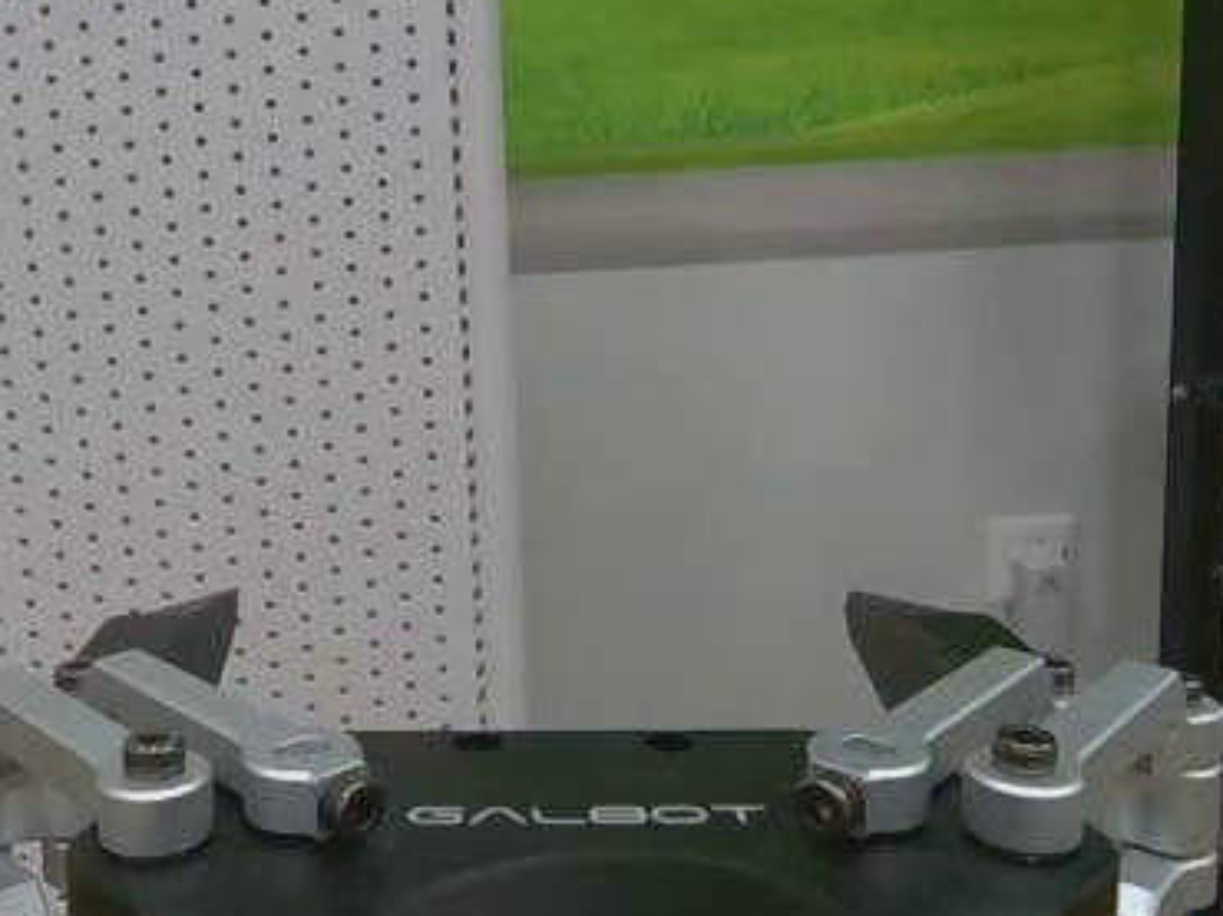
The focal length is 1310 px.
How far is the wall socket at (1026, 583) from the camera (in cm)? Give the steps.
True size ≈ 7.7 cm
Edge pixels: (989, 583), (1075, 583)
Size in pixels = 1075 - 989 = 86 px
Depth = focal length · true size / size in pixels = 1310 · 7.7 / 86 = 117.3 cm
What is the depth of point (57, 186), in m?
0.62
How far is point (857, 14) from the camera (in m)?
1.15
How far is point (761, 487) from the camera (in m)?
1.21
